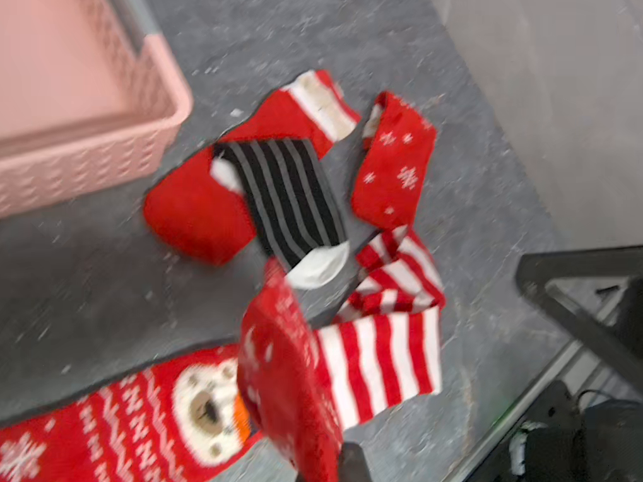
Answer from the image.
what is distance of the point at (560, 367) to the camera
Give it in cm. Roughly is fine. Just the number.
Answer:
49
Give me the range from the camera to the point at (236, 150). Give it in cm. Roughly is fine. Just the number.
Answer:
36
What's the 3D distance the point at (236, 150) to the point at (171, 175) (cm)? Roughly is fine. Just the number.
Answer:
6
How far away from the viewer does the point at (408, 227) sit (cm)? Roughly is fine. Just the number.
Answer:
42
Compared with the point at (41, 224), is the point at (315, 168) closer to the camera?
Answer:
No.
Does the gap between the lens and the point at (171, 175) exceed 60 centimeters?
Answer:
No.
What distance separates the point at (319, 163) from the camera (cm)? Roughly is fine. Just the number.
Answer:
39
